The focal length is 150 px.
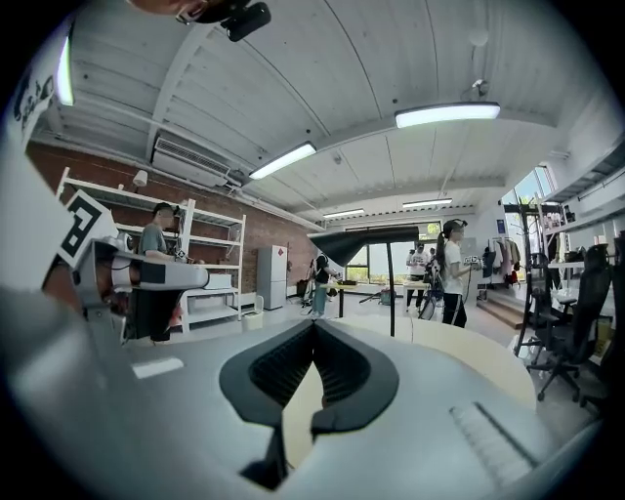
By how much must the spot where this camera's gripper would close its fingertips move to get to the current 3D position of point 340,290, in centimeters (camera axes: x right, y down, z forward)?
(43.7, 64.7, 229.7)

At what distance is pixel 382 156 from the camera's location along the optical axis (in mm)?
1931

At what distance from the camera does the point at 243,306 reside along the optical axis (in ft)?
9.005

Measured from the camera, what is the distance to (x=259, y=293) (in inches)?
117.48

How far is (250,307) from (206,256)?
1.365 meters

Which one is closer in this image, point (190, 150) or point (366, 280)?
point (190, 150)

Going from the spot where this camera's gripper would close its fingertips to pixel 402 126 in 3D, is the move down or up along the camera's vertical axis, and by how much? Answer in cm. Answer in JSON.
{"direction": "up", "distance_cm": 122.4}

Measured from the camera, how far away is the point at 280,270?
10.126 ft

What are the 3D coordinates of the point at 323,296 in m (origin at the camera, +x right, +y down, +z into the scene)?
(0.161, 0.849, 2.556)

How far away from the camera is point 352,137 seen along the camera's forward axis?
143.1cm

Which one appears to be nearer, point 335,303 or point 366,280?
point 335,303

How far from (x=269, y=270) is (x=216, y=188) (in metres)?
1.909

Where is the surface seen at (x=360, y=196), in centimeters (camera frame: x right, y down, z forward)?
(104.6, -118.3, 316.0)

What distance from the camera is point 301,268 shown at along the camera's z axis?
14.556ft

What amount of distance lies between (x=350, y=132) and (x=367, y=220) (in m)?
3.314

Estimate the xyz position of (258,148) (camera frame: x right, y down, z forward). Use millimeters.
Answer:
(-820, -1455, 1829)

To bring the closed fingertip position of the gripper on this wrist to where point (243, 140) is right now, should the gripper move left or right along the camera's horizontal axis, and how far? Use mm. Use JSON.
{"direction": "left", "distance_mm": 963}

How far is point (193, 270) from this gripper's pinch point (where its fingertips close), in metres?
0.119

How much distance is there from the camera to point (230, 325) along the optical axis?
75.36 inches

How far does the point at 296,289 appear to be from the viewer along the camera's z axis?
4157 mm

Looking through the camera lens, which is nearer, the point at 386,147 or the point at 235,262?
the point at 386,147

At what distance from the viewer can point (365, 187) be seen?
9.459 feet

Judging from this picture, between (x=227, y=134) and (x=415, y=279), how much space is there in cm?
399.3

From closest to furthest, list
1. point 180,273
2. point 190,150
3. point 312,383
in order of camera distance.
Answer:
point 180,273 < point 312,383 < point 190,150

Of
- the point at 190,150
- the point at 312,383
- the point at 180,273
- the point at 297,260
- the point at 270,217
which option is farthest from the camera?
the point at 297,260

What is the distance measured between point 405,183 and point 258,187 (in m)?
3.082

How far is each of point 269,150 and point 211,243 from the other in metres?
1.820
